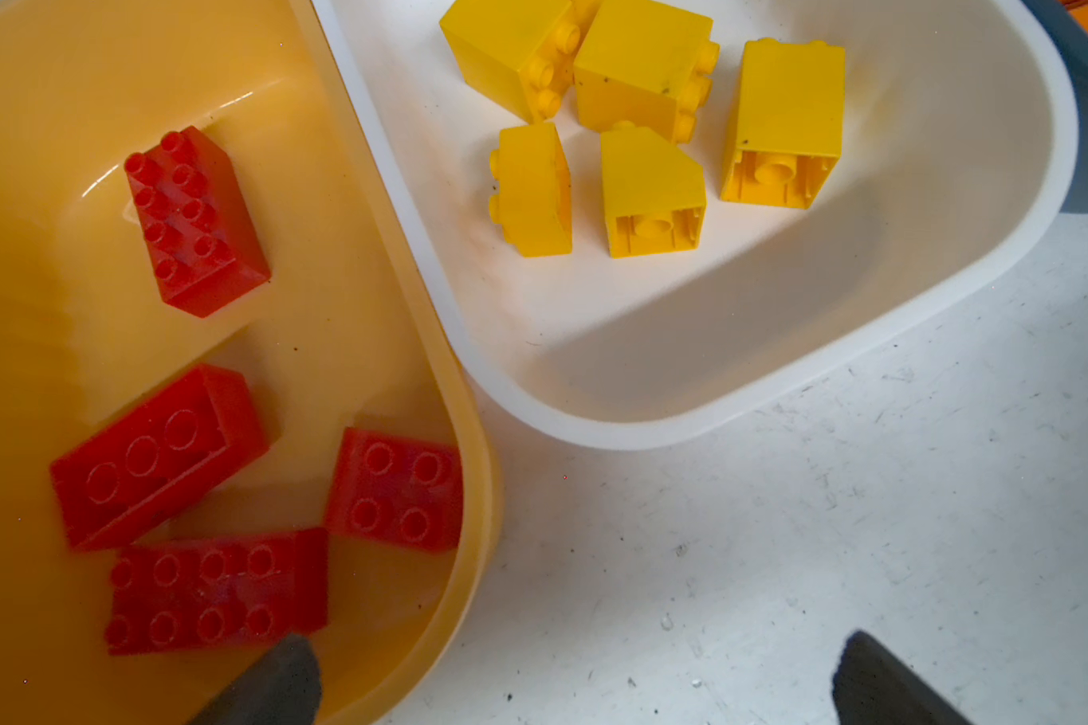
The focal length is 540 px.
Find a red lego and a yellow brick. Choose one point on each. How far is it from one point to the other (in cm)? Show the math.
Red lego: pixel (156, 460), depth ≈ 17.9 cm
Yellow brick: pixel (789, 111), depth ≈ 16.8 cm
Difference in the image plane ≈ 23.2 cm
Depth difference = 17.9 - 16.8 = 1.1 cm
Total distance = √(difference in the image plane² + depth difference²) = √(23.2² + 1.1²) = 23.2 cm
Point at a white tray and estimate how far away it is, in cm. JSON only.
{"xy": [624, 354], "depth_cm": 19.0}
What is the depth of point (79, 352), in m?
0.21
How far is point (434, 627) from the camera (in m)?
0.12
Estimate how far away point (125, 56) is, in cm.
21.0
